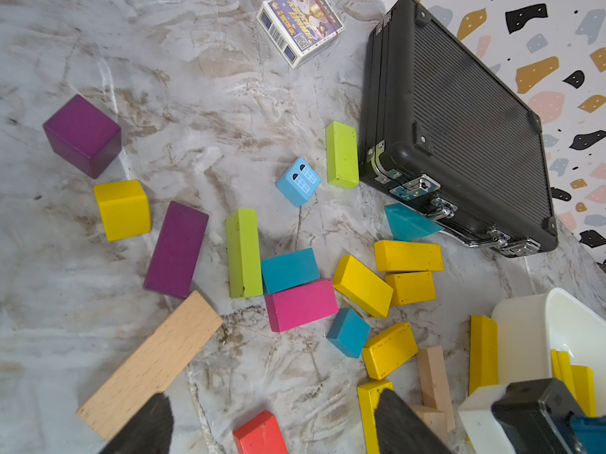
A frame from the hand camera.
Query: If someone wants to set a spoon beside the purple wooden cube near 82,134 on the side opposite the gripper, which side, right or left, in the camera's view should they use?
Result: left
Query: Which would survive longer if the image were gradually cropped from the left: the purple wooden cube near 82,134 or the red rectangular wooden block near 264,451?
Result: the red rectangular wooden block
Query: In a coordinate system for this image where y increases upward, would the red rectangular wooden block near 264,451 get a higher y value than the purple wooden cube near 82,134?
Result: no
